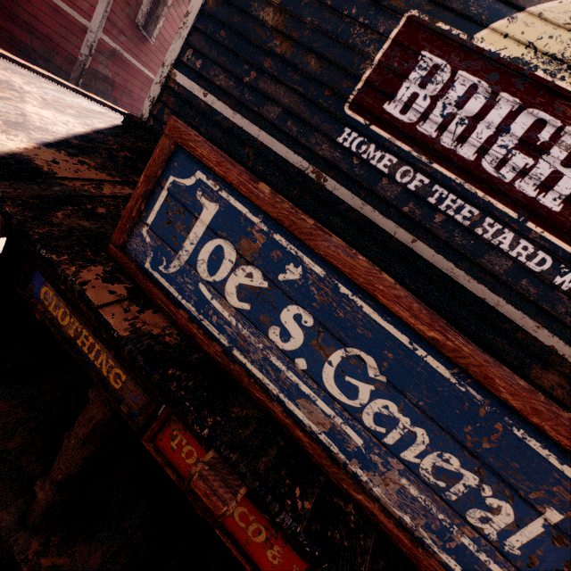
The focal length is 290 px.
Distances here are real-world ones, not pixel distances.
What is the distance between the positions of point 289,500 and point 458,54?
3813mm

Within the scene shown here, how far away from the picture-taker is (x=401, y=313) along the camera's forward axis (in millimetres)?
1172

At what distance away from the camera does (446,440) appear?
117 cm

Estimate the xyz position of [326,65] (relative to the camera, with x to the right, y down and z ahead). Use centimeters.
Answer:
(45, -243, 315)

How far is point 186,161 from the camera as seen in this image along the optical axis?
152cm

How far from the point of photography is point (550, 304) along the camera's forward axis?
2.60m

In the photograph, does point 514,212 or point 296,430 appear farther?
point 514,212

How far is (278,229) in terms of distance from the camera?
1360 millimetres

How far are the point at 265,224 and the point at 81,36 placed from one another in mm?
9533

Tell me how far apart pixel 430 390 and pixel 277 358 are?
26.8 inches

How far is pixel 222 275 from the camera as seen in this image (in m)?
1.49

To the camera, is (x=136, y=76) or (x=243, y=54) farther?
(x=136, y=76)

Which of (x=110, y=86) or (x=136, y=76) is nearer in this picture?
(x=110, y=86)

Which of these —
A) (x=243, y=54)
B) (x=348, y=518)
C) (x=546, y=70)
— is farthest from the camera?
(x=243, y=54)

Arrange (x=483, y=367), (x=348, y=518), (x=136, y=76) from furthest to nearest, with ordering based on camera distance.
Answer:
(x=136, y=76) → (x=348, y=518) → (x=483, y=367)

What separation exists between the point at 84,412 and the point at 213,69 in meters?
4.05

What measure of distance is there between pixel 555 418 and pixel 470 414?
0.26 metres

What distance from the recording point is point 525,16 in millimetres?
2527

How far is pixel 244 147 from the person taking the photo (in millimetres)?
3564

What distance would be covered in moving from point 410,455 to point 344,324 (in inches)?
24.4

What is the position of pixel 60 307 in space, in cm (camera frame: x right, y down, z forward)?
(-158, 15, 200)

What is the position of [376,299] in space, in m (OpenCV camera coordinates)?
(0.38, 0.06, 1.20)

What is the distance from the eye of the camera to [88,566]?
263cm
